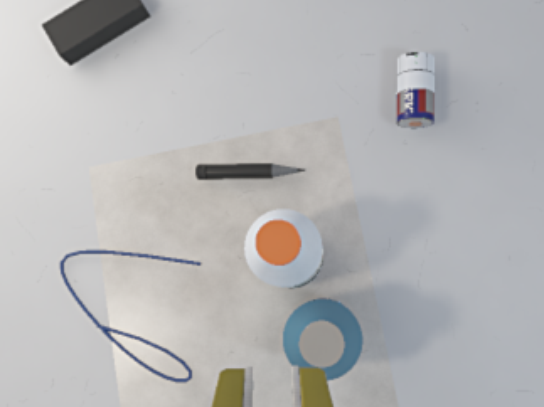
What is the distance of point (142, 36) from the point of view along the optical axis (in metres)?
0.576

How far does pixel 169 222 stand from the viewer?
544 mm

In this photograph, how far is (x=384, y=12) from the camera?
0.555 metres

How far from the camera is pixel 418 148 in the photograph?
0.532 meters

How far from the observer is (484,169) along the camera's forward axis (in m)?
0.523

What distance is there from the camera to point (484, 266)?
510 mm

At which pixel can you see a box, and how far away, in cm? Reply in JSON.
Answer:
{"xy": [95, 21], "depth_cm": 55.5}

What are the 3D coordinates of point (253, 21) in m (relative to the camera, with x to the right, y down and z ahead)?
(-0.018, -0.178, 0.567)

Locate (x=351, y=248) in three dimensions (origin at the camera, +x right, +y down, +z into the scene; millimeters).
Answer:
(72, 40, 524)

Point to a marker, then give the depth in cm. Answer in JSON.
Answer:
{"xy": [243, 170], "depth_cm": 53.0}

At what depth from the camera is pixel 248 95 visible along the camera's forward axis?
1.825 ft

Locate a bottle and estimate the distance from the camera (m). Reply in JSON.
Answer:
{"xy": [322, 337], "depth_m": 0.385}

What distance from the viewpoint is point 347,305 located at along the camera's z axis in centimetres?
51.6

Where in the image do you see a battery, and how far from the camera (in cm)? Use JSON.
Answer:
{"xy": [415, 89], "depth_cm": 50.7}
